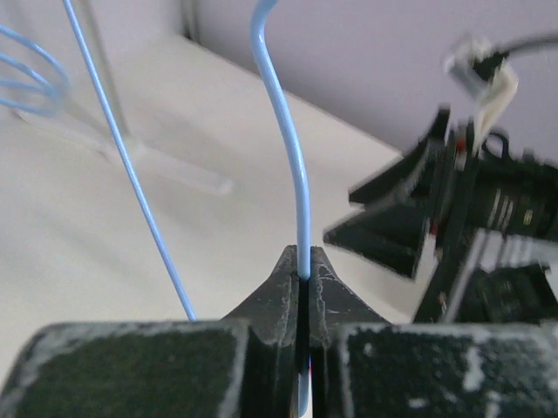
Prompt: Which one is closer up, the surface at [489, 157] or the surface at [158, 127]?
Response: the surface at [489, 157]

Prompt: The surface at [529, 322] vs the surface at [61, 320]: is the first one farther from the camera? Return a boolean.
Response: false

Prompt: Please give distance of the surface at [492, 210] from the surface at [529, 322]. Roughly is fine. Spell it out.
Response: twenty-two centimetres

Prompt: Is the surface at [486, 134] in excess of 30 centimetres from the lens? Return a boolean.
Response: false

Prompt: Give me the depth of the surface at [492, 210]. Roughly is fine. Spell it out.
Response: twenty-five centimetres

